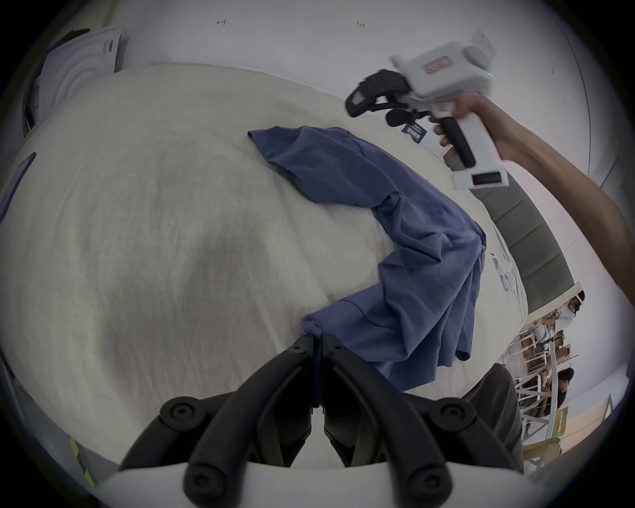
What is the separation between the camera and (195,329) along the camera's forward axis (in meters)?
0.094

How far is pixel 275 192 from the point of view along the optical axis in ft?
0.556

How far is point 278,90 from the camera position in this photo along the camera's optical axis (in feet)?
1.211

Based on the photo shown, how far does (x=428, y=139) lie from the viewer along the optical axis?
0.988 meters

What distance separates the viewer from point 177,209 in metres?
0.117

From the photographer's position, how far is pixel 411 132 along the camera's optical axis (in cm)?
95.6

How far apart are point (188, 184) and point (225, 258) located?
79mm

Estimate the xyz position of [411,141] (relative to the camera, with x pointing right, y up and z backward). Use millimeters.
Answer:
(464, 561, -748)

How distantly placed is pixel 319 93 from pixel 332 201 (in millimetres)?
681

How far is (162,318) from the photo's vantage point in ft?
0.283

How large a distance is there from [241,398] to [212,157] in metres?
0.200

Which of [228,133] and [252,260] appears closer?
[252,260]

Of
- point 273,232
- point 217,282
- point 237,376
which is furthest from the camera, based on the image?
point 273,232

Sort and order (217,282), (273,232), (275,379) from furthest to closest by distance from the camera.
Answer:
(273,232)
(217,282)
(275,379)

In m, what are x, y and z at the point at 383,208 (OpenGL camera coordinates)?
(0.082, 0.059, -0.223)

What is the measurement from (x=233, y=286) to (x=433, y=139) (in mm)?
1473

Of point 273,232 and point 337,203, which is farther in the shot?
point 337,203

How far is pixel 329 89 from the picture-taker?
2.414ft

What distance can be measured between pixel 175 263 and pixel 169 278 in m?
0.011

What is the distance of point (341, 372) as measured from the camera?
0.069 metres

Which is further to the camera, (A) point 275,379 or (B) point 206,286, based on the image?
(B) point 206,286

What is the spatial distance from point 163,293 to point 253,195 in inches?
4.28

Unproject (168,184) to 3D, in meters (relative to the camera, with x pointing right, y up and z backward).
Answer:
(-0.129, 0.061, -0.121)
